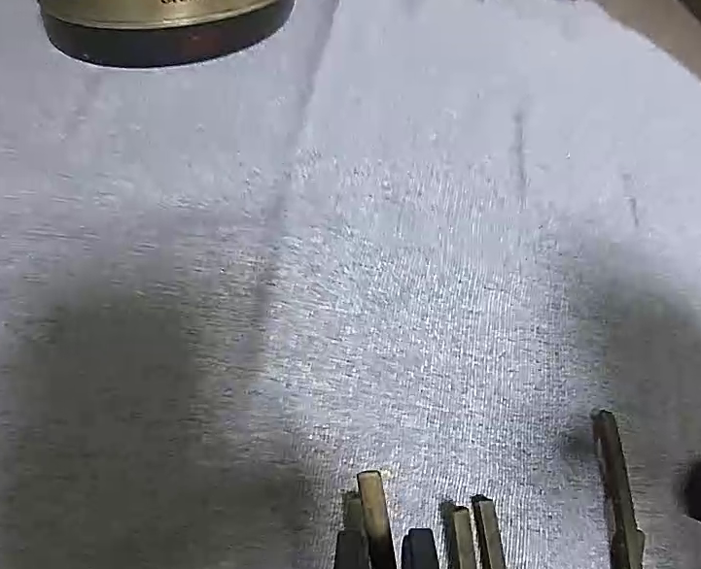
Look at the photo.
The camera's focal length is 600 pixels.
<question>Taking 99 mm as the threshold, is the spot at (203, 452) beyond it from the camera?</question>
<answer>yes</answer>
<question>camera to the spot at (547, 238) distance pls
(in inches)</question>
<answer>11.5 in or so.</answer>
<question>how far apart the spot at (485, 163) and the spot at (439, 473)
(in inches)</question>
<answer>That's roughly 6.9 in.</answer>
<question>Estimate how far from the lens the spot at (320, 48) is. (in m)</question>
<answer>Approximately 0.353 m.</answer>
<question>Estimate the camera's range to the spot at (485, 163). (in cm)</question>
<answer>Depth: 31.6 cm.</answer>
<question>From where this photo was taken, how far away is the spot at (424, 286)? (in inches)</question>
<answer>About 10.3 in from the camera.</answer>
